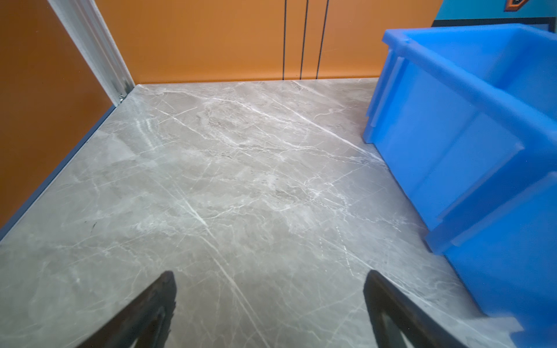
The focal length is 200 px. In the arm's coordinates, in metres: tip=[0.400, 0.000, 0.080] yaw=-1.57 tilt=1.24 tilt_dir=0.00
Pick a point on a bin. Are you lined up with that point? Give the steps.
Bin: at (461, 128)
Spot straight below the gripper: (271, 315)
Gap right in the picture ~ 0.136 m
Gap up in the picture ~ 0.086 m
Picture right, in the arm's axes = (cos(yaw), sin(yaw)) = (cos(-1.57), sin(-1.57)) = (0.001, -1.000)
Picture up, in the arm's axes = (-sin(yaw), cos(yaw)) = (1.000, 0.001)
Move = gap right * picture right + gap up * picture up = 0.136 * (0.001, -1.000) + 0.086 * (1.000, 0.001) = (0.086, -0.136) m
Goal = tip + move = (0.400, 0.000) + (0.086, -0.136) = (0.486, -0.136) m
Length of the move = sqrt(0.086**2 + (-0.136)**2) = 0.161 m
Lined up (within 0.02 m)? 0.161 >= 0.02, so no
